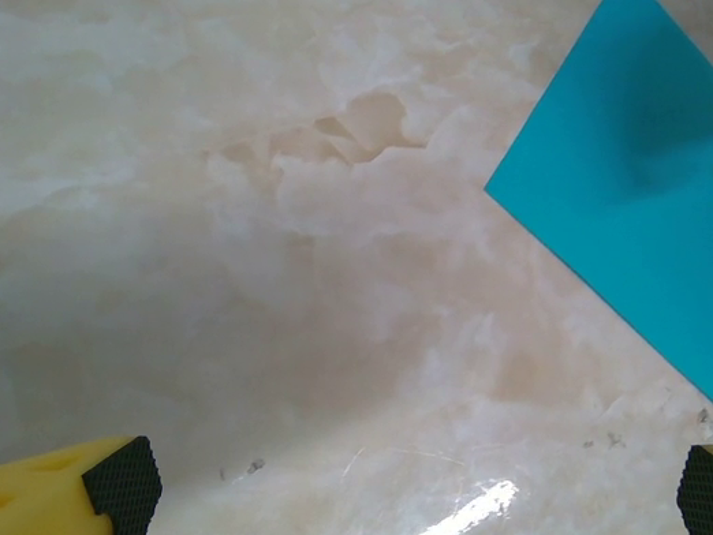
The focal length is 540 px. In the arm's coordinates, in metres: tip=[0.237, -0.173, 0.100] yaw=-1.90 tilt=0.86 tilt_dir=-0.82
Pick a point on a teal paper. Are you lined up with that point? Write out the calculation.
Teal paper: pixel (607, 172)
Going straight down, the gripper lands at: (282, 447)
Offset right in the picture ≈ 0.153 m
Offset up in the picture ≈ 0.130 m
Picture right, in the arm's axes = (cos(yaw), sin(yaw)) = (cos(-1.90), sin(-1.90)) = (-0.323, -0.946)
Picture up, in the arm's axes = (-sin(yaw), cos(yaw)) = (0.946, -0.323)
Move = offset right × picture right + offset up × picture up = 0.153 × (-0.323, -0.946) + 0.130 × (0.946, -0.323) = (0.074, -0.187) m
Goal = tip + move = (0.237, -0.173) + (0.074, -0.187) = (0.311, -0.360) m
Distance to move = √(0.074² + (-0.187)²) = 0.201 m
Lined up (within 0.02 m)? 0.201 ≥ 0.02, so no
